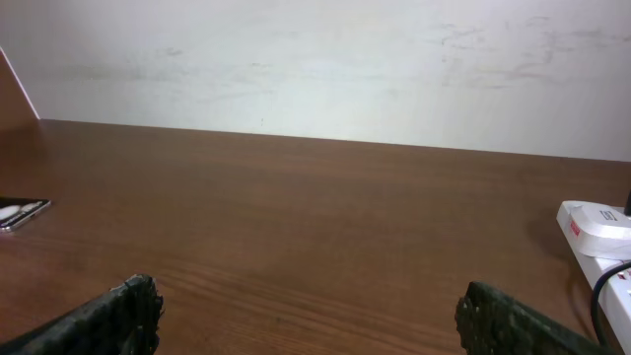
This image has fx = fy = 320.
(1) how far left-right is the short white power strip at [614, 299] relative to the hand
(1) 24.9 cm left
(2) 24.9 cm right
Solution: 2
(2) Along the gripper's own up/down axis, how far is the short white power strip at [614, 299] from the gripper's pointing line?
(1) 13.0 cm up
(2) 13.0 cm down
Solution: 2
(3) How far ahead, along the approach direction, is the short white power strip at [614, 299] from the gripper fingers?
(1) 24.4 cm
(2) 12.7 cm
Solution: 2
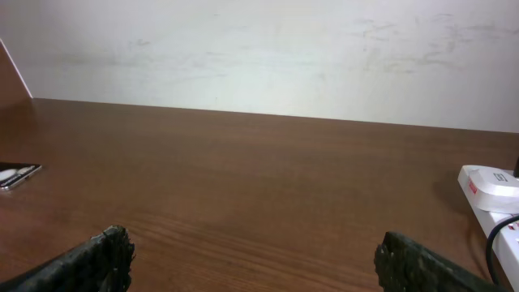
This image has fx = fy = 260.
(4) how far left-right is the short white power strip at [489, 218] relative to the hand
(1) 26.0 cm right
(2) 26.0 cm left
Solution: 1
(5) How far ahead, along the approach direction, is the short white power strip at [489, 218] from the gripper fingers?
(1) 32.9 cm
(2) 16.3 cm
(3) 23.1 cm
(4) 46.9 cm
Solution: 2
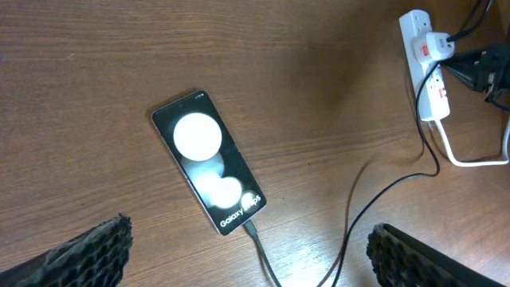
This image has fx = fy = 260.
(6) how far left-right is the phone at [190, 124] relative to the hand
(1) 7.6 cm left
(2) 7.6 cm right
Solution: 1
(7) How far ahead, along the approach direction, is the phone at [190, 124] from the gripper fingers?
(1) 20.9 cm
(2) 44.2 cm
Solution: 1
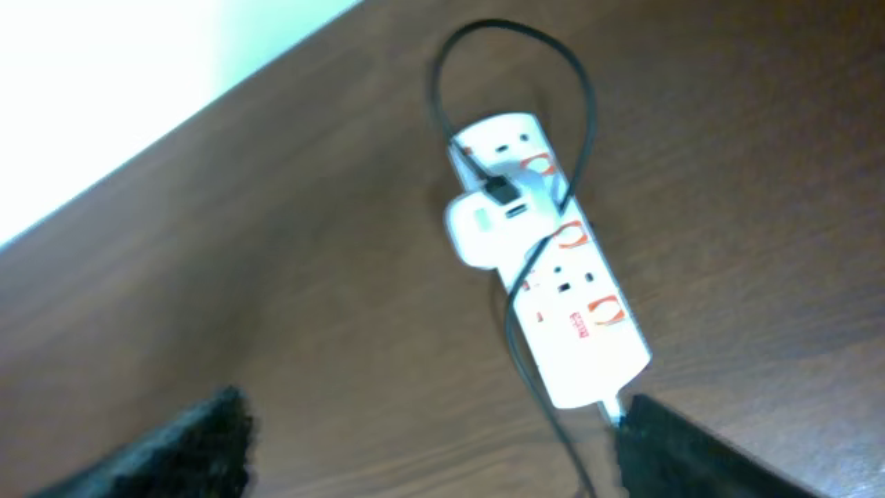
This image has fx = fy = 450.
(8) how far left-right is the short white power strip at [585, 340] relative to the hand
(1) 9.1 cm left
(2) 9.1 cm right
Solution: 2
(9) How far ahead, along the approach direction, is the short white power strip at [585, 340] from the gripper fingers?
(1) 22.6 cm
(2) 16.1 cm
(3) 11.5 cm
Solution: 2
